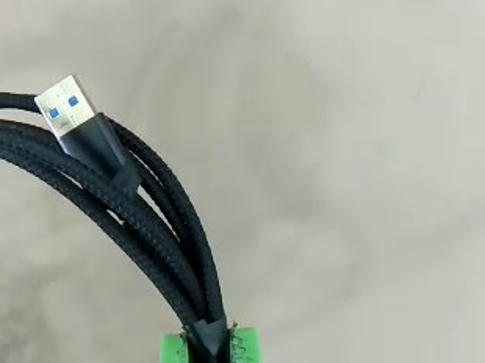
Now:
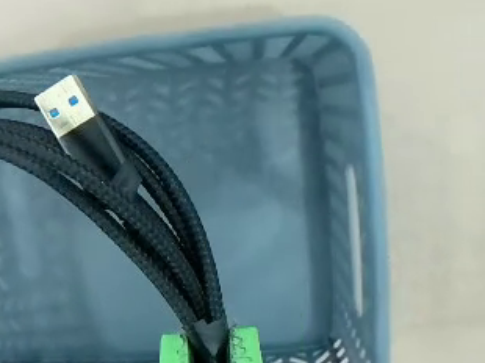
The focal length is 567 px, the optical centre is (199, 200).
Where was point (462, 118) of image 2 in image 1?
[54, 255]
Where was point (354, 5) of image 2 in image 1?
out of view
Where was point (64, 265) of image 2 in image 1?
out of view
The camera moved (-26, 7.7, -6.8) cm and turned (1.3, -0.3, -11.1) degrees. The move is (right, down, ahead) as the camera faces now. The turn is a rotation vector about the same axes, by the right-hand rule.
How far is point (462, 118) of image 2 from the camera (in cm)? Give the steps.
In image 1: (54, 255)
Lens distortion: too large to triangulate
Depth: about 35.9 cm
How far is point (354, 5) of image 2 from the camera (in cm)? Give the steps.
In image 1: out of view, so can't triangulate
Depth: about 35.5 cm
